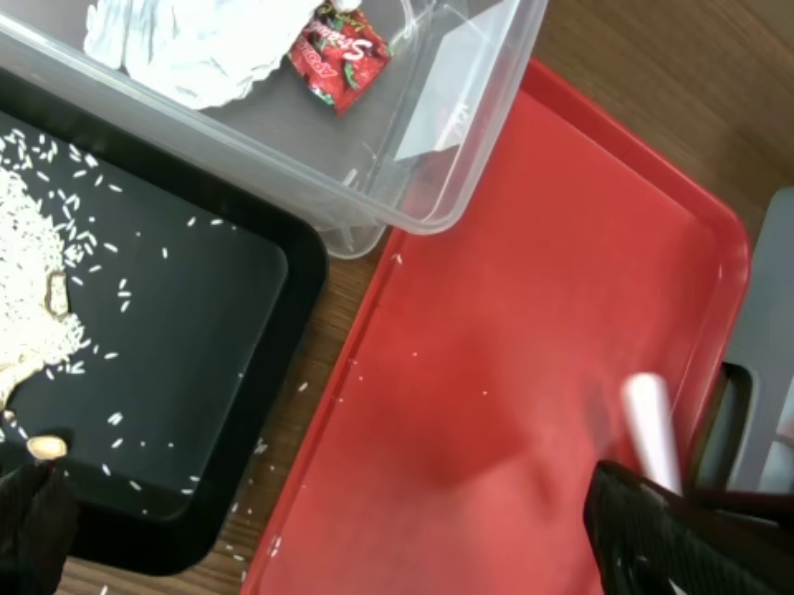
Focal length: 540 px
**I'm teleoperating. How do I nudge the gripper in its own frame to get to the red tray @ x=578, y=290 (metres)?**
The hand-frame displacement from the fingertips to the red tray @ x=578, y=290 is 0.176 metres right, 0.090 metres down and 0.276 metres forward.

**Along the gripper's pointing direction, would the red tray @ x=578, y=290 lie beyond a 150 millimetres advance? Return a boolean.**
True

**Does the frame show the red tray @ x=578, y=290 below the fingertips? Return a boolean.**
False.

